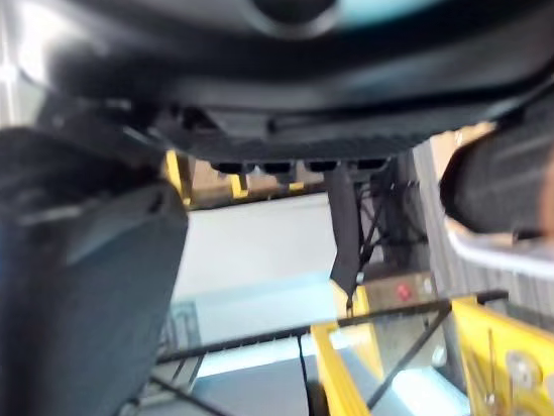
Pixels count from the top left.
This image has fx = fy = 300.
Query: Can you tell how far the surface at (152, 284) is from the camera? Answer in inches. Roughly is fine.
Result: The depth is 3 inches.
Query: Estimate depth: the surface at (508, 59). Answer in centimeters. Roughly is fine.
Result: Its depth is about 4 centimeters.
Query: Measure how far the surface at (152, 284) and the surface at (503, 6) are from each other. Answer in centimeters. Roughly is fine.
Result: Roughly 8 centimeters in a straight line.
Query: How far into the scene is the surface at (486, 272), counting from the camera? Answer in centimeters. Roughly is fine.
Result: It's roughly 119 centimeters from the lens.
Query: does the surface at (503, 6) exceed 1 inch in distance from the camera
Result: yes
